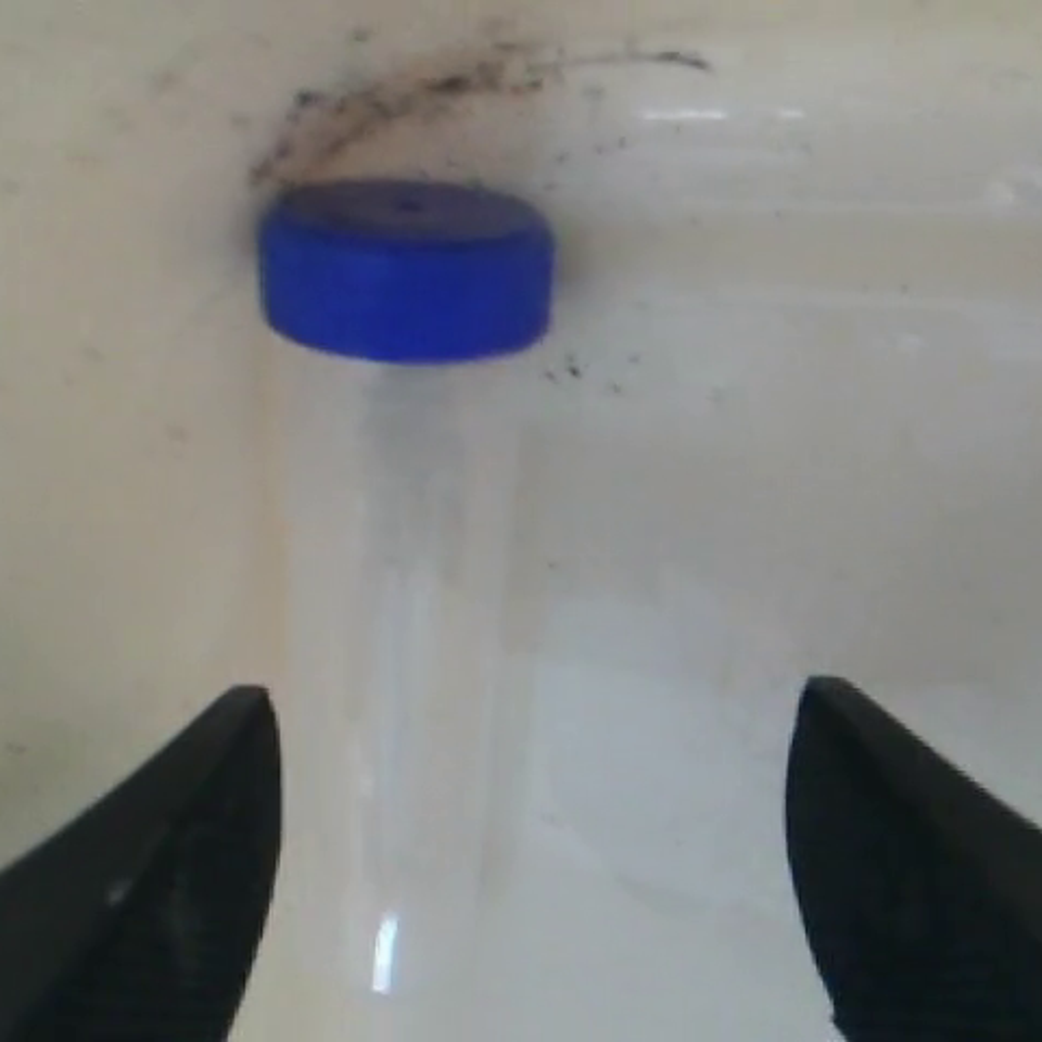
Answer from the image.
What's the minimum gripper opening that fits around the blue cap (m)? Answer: 0.032 metres
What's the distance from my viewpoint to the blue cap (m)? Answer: 0.110 metres
